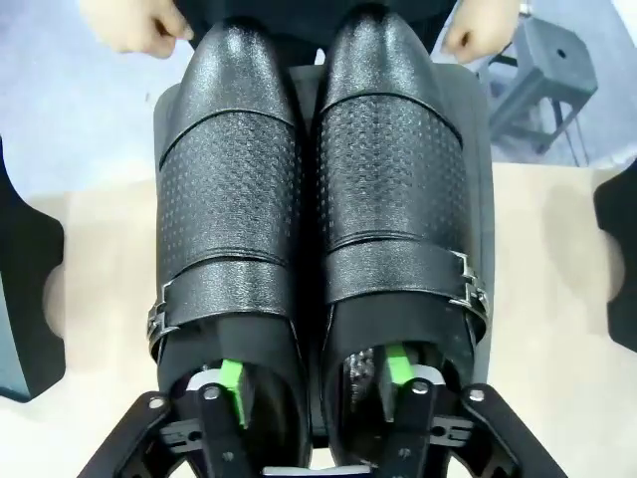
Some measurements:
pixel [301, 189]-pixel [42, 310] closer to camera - pixel [301, 189]
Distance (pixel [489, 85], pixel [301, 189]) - 1.336 meters
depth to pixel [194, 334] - 0.117 meters
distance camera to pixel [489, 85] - 1.166 meters
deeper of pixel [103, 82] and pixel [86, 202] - pixel [103, 82]
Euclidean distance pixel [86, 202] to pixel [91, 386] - 0.190 meters
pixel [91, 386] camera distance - 0.294 meters
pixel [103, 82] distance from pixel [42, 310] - 1.388 meters
